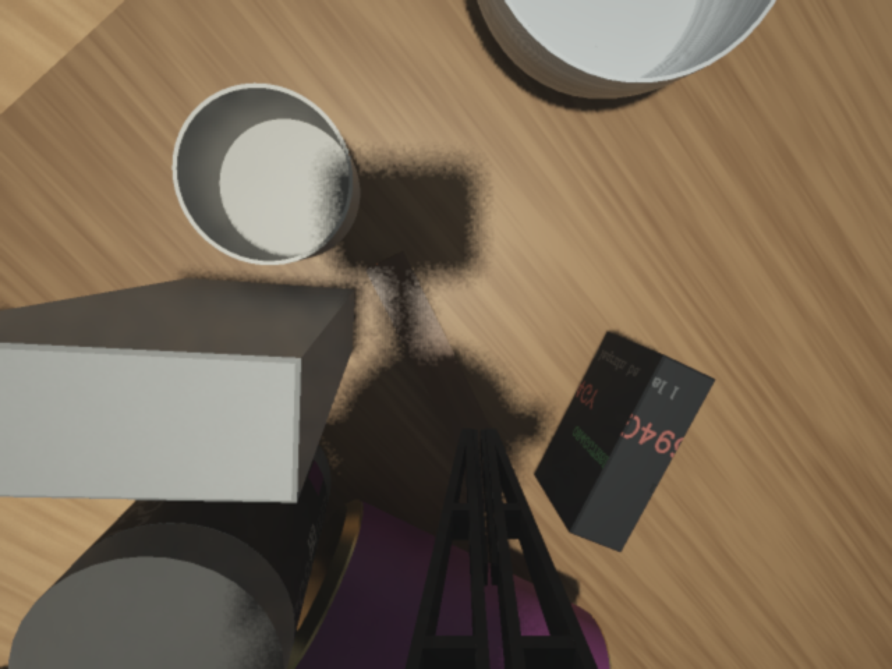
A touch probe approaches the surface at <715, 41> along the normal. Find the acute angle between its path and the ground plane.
About 7°

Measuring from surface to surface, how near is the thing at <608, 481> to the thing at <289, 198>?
About 118 millimetres

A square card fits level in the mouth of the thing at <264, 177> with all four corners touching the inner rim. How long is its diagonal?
About 52 millimetres

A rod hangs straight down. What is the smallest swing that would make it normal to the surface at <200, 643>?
About 57°

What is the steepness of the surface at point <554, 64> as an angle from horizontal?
About 89°

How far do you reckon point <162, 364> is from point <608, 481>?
About 152 millimetres

